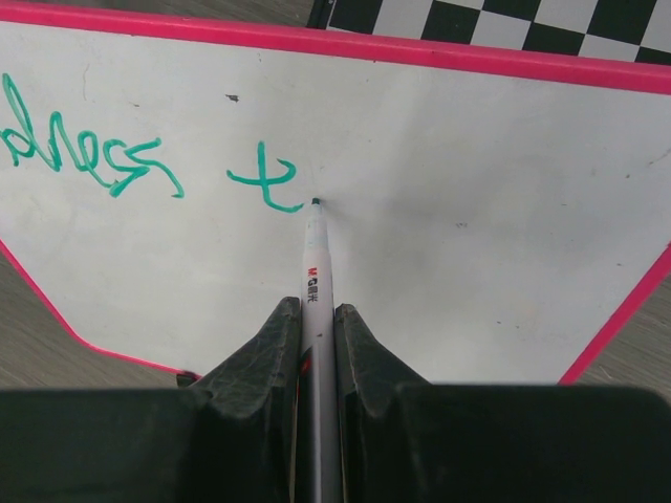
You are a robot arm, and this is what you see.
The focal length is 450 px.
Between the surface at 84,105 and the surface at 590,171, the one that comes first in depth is the surface at 590,171.
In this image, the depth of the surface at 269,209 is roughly 7.7 in.
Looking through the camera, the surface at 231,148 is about 6.9 in away.
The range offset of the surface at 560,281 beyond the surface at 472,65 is 2.1 in.
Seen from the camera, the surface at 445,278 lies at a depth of 7.7 in.
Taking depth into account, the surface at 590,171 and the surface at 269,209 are 4.7 in apart.
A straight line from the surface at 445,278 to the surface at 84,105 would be 6.5 in long.
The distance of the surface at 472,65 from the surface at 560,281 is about 3.8 in.
